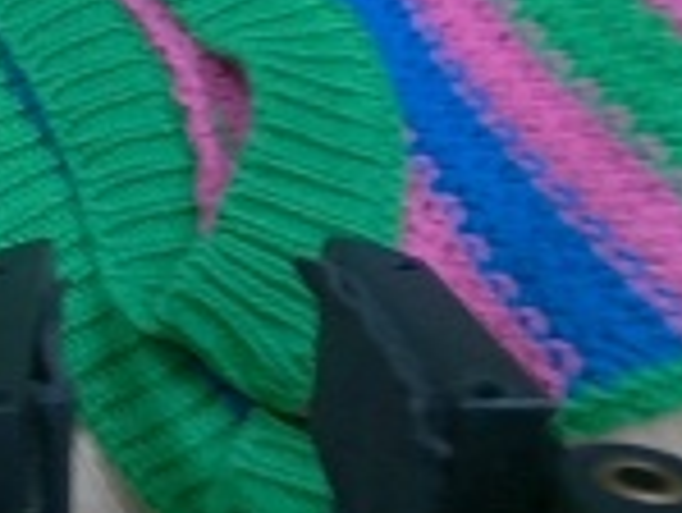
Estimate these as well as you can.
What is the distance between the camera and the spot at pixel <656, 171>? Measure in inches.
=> 6.4 in.
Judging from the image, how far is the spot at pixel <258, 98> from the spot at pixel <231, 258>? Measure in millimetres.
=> 28 mm.
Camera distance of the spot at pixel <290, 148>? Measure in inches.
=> 5.2 in.
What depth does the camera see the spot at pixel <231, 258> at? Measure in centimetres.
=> 12.0 cm.
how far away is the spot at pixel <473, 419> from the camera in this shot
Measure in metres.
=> 0.074 m.
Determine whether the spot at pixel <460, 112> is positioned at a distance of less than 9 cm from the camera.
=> Nope.
